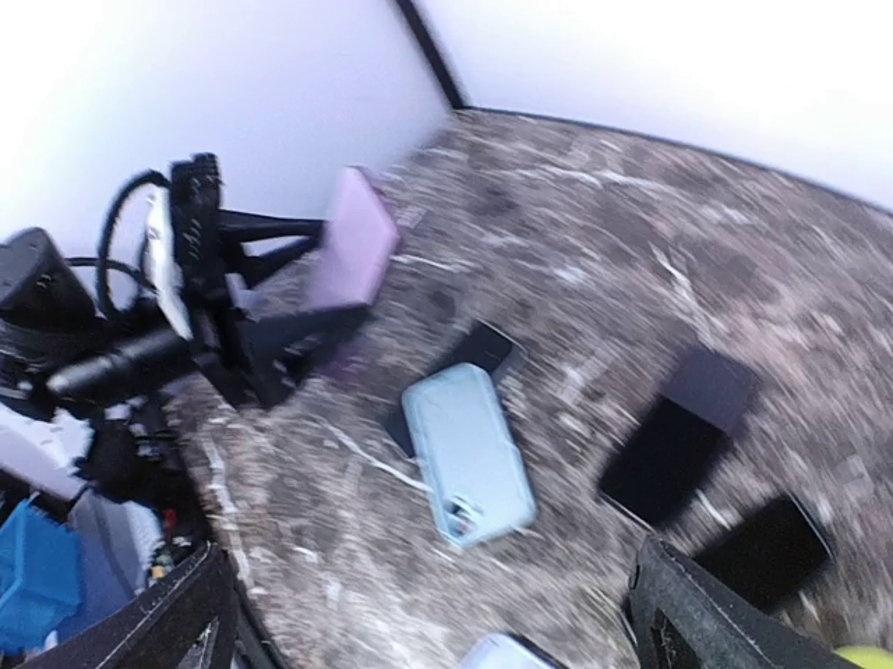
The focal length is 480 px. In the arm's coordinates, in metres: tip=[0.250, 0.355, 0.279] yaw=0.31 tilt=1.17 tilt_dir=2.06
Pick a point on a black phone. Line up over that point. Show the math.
Black phone: at (656, 473)
Going straight down, the gripper lands at: (584, 630)
Offset right in the image ≈ 0.070 m
Offset up in the image ≈ 0.106 m
Image right, in the arm's axes = (cos(yaw), sin(yaw)) = (cos(0.31), sin(0.31)) = (0.952, 0.305)
Image up, in the arm's axes = (-sin(yaw), cos(yaw)) = (-0.305, 0.952)
Move = offset right × image right + offset up × image up = 0.070 × (0.952, 0.305) + 0.106 × (-0.305, 0.952) = (0.034, 0.122) m
Target = tip + move = (0.250, 0.355) + (0.034, 0.122) = (0.284, 0.477) m
Distance to move = √(0.034² + 0.122²) = 0.127 m
Lined up before moving (within 0.02 m)? 0.127 ≥ 0.02, so no
